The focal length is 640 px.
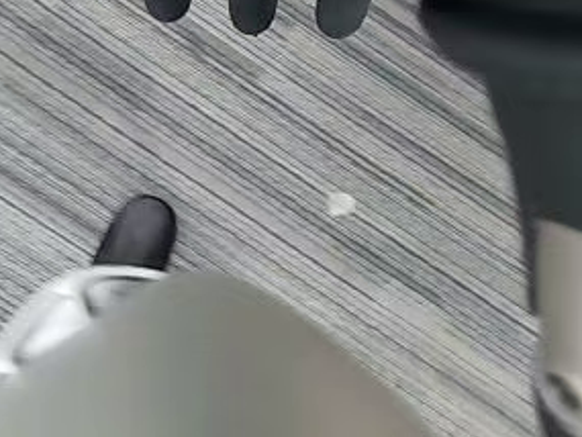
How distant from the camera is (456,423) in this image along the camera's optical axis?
648 mm

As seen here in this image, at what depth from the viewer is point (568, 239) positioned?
81mm

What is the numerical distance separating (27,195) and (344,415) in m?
0.49

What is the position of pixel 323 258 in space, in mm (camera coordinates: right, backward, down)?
(29, -626, 37)

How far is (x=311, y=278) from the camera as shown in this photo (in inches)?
24.55

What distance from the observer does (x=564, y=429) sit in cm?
10.4

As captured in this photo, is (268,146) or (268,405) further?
(268,146)

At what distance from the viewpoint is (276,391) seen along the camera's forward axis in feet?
0.52

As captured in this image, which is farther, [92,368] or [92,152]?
[92,152]

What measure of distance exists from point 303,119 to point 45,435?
0.51 meters

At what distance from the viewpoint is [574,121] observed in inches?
2.65

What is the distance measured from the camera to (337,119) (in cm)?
63.3

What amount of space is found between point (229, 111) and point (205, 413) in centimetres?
48.8

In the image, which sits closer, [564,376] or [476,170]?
[564,376]

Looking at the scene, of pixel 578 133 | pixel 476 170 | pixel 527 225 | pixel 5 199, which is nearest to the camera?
pixel 578 133

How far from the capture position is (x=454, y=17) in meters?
0.07

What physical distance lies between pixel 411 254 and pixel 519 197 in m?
0.56

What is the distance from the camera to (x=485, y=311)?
65.6 centimetres

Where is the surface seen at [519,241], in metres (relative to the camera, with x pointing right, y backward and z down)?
(0.220, -0.666, 0.021)

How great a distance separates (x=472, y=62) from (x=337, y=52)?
0.59 m

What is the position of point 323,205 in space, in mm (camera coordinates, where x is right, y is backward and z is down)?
(30, -628, -14)

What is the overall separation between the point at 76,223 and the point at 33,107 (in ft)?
0.39

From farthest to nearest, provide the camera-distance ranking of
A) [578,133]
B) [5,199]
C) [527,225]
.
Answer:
[5,199] → [527,225] → [578,133]
